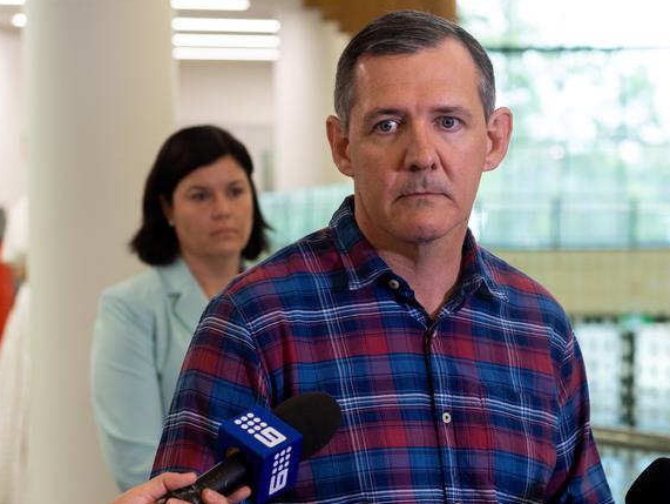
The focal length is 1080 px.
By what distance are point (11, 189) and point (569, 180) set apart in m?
7.63

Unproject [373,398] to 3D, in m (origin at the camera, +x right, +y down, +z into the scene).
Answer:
(0.06, 0.22, 1.60)

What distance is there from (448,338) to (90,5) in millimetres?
2634

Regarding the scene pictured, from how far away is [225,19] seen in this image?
14453 millimetres

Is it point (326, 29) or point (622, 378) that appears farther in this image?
point (326, 29)

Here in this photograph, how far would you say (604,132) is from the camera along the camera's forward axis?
14007mm

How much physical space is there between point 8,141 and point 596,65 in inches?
317

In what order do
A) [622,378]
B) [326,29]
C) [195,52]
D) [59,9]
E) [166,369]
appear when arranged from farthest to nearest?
[195,52] > [326,29] > [622,378] > [59,9] > [166,369]

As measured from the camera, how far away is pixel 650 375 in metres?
11.0

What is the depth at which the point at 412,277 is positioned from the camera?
1695 millimetres

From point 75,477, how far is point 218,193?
4.86 ft

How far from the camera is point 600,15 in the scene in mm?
14356

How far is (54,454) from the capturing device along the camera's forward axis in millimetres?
3923

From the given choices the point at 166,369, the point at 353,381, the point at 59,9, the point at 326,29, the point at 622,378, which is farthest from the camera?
the point at 326,29

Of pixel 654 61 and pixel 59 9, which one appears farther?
pixel 654 61

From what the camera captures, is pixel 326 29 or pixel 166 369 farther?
pixel 326 29

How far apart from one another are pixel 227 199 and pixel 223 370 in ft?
4.78

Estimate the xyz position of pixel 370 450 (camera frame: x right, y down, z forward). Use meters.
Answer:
(0.05, 0.29, 1.57)

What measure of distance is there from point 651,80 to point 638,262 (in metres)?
2.84

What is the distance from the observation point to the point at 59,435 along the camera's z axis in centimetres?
391

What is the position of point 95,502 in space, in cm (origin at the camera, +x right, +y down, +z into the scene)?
(-86, 90, 387)

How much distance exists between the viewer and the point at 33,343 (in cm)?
403

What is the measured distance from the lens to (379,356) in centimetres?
162
